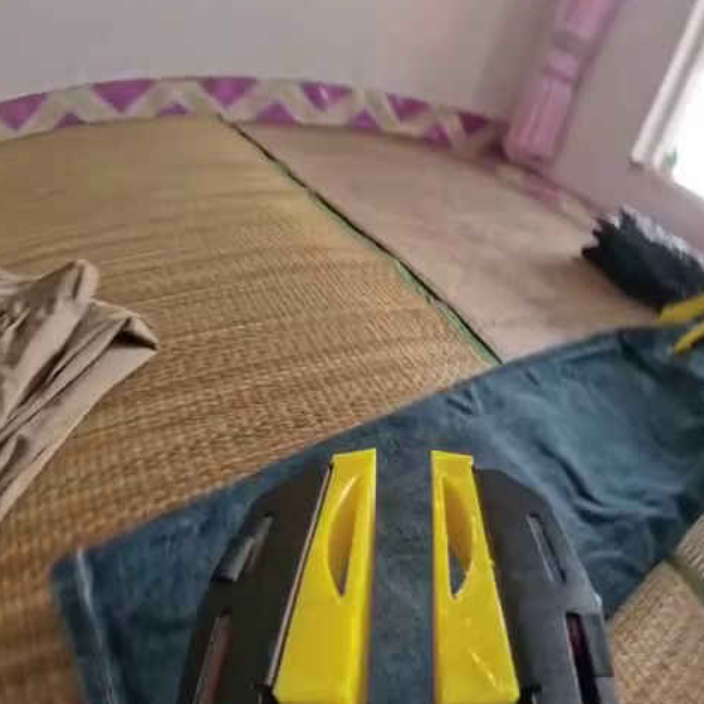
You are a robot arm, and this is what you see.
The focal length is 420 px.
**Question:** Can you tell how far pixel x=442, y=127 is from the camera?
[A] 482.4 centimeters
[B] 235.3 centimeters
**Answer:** B

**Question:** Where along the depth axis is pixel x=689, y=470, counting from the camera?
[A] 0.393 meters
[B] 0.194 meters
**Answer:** A

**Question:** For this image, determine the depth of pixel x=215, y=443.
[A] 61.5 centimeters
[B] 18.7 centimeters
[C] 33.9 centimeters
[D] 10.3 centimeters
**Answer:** C

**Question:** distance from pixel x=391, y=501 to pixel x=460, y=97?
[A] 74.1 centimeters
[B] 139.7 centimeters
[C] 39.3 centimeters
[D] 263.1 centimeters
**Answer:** D

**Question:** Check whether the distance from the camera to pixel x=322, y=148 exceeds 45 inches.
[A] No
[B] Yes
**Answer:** B

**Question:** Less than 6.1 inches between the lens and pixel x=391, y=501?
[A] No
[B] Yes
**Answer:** A

